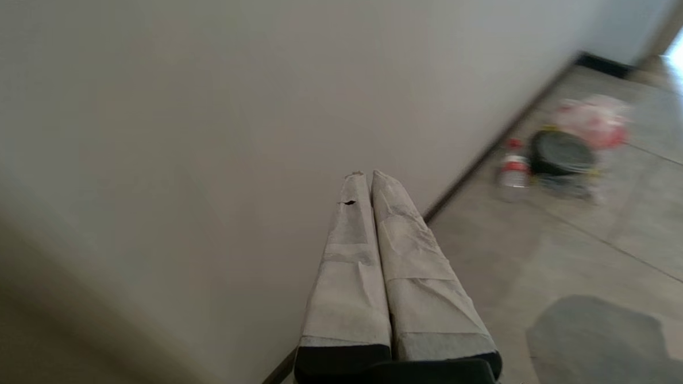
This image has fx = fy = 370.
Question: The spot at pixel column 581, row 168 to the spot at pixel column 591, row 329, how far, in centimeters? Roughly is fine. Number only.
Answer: 44

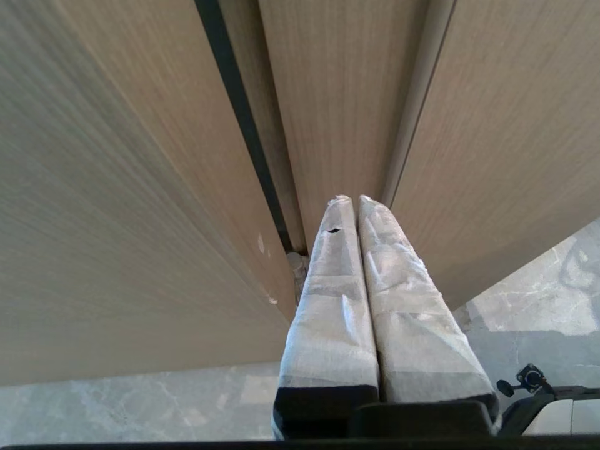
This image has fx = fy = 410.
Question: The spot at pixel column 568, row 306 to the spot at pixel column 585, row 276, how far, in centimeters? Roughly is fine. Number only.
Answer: 7

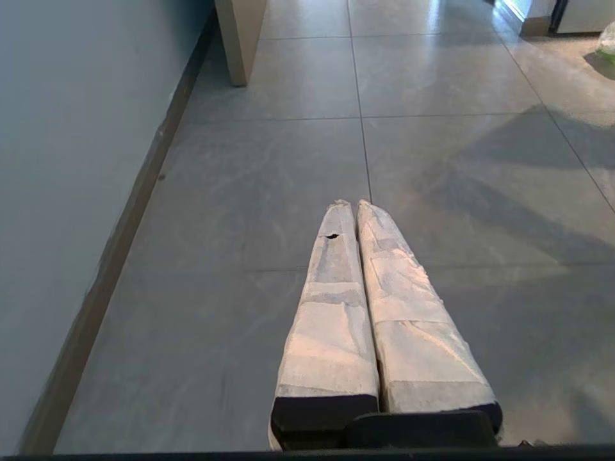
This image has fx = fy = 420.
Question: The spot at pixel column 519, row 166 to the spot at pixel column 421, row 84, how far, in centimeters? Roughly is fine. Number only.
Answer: 50

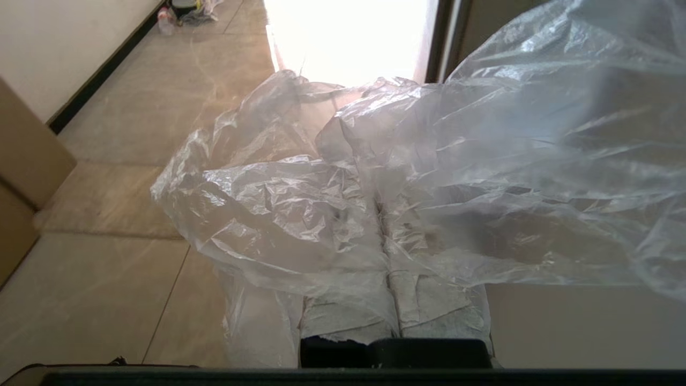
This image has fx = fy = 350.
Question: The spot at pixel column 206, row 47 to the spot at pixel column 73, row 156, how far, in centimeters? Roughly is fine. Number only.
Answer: 72

